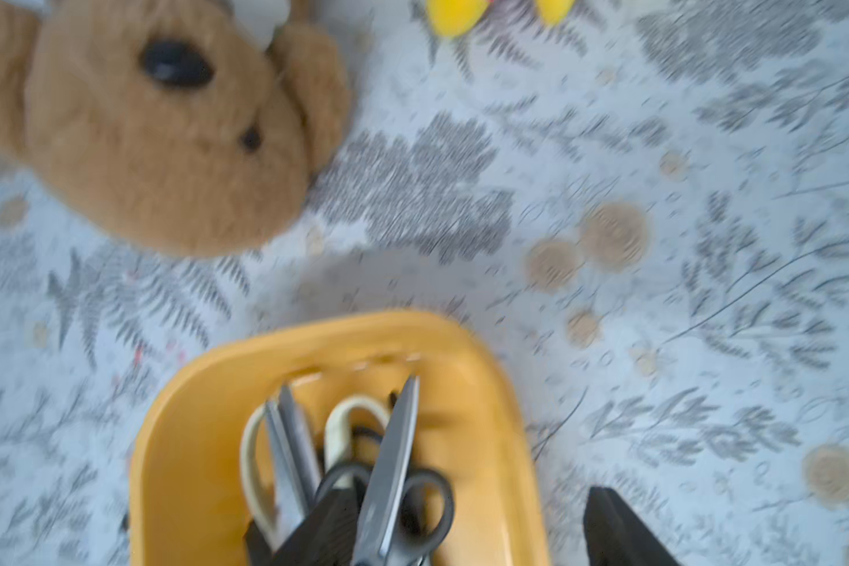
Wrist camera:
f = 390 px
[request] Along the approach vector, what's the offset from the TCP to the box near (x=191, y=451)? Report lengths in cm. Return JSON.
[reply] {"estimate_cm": 6.6}
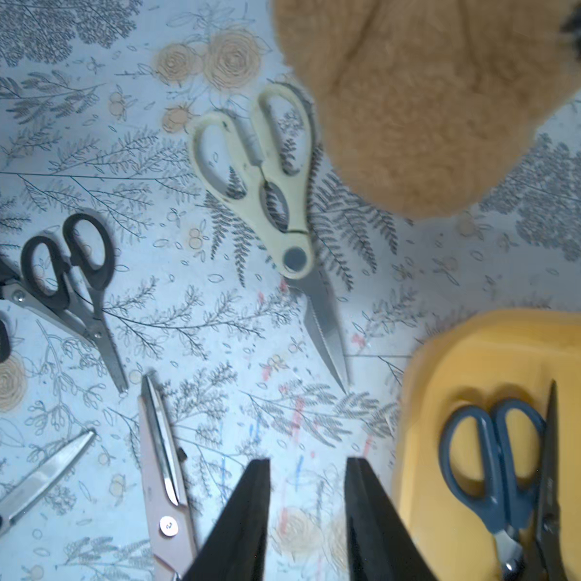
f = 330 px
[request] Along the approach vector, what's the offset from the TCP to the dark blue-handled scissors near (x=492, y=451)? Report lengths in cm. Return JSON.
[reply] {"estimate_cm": 6.8}
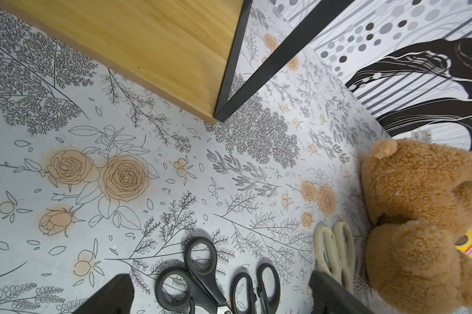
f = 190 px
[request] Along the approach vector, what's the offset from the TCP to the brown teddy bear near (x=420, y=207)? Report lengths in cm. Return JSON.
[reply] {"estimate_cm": 15.4}
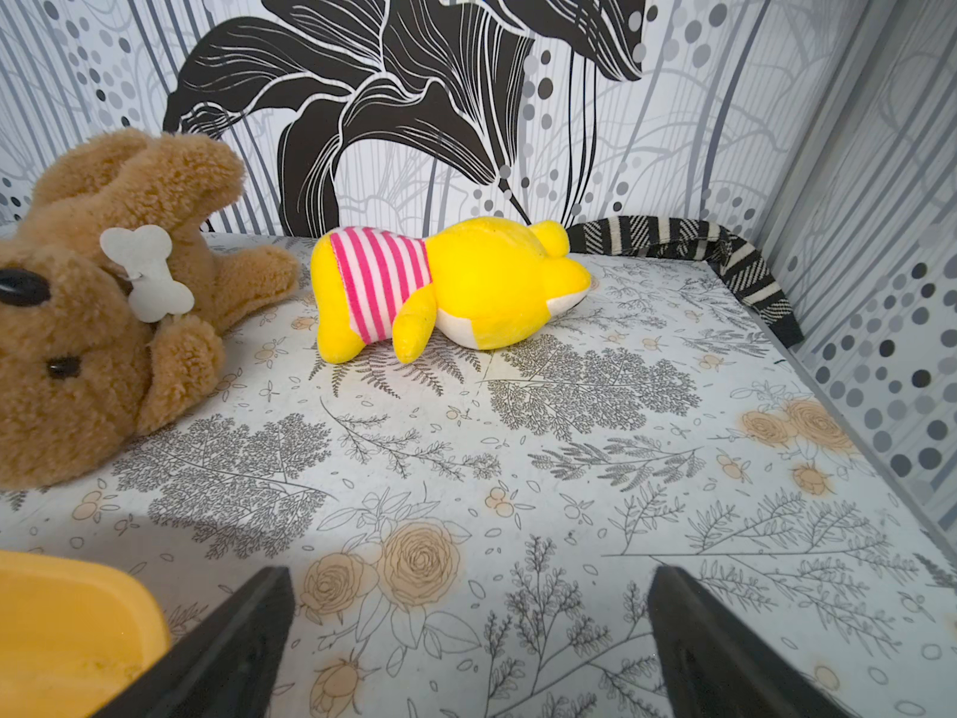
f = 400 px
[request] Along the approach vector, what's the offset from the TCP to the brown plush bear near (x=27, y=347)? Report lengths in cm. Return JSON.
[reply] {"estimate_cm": 10.0}
